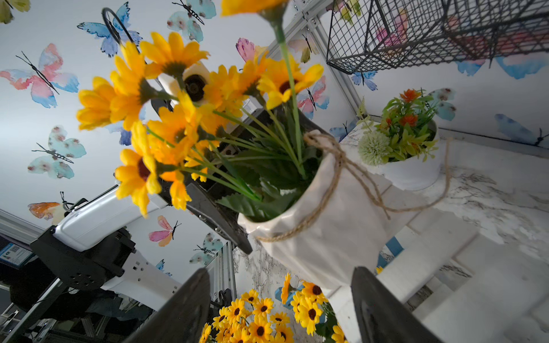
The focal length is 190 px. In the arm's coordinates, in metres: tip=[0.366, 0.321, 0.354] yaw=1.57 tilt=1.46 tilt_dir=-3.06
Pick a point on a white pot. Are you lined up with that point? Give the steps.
White pot: at (412, 174)
Spot straight below the gripper: (343, 328)
Offset right in the picture ≈ 0.139 m
Offset up in the picture ≈ 0.269 m
Picture right, in the arm's axes = (cos(yaw), sin(yaw)) = (cos(1.57), sin(1.57)) = (0.001, 1.000)
Picture up, in the arm's axes = (-sin(yaw), cos(yaw)) = (-1.000, 0.001)
Move = offset right · picture right + offset up · picture up = 0.139 · (0.001, 1.000) + 0.269 · (-1.000, 0.001) = (-0.269, 0.139) m
Target = tip + move = (0.366, 0.321) + (-0.269, 0.139) = (0.097, 0.460) m
Length of the move = √((-0.269)² + 0.139²) = 0.303 m
Lined up (within 0.02 m)? 0.303 ≥ 0.02, so no
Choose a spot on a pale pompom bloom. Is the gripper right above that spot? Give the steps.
Pale pompom bloom: at (374, 149)
Spot straight below the gripper: (343, 328)
Offset right in the picture ≈ 0.100 m
Offset up in the picture ≈ 0.284 m
Picture right, in the arm's axes = (cos(yaw), sin(yaw)) = (cos(1.57), sin(1.57)) = (0.001, 1.000)
Picture up, in the arm's axes = (-sin(yaw), cos(yaw)) = (-1.000, 0.001)
Move = offset right · picture right + offset up · picture up = 0.100 · (0.001, 1.000) + 0.284 · (-1.000, 0.001) = (-0.284, 0.100) m
Target = tip + move = (0.366, 0.321) + (-0.284, 0.100) = (0.082, 0.421) m
Length of the move = √((-0.284)² + 0.100²) = 0.301 m
Lined up (within 0.02 m)? 0.301 ≥ 0.02, so no
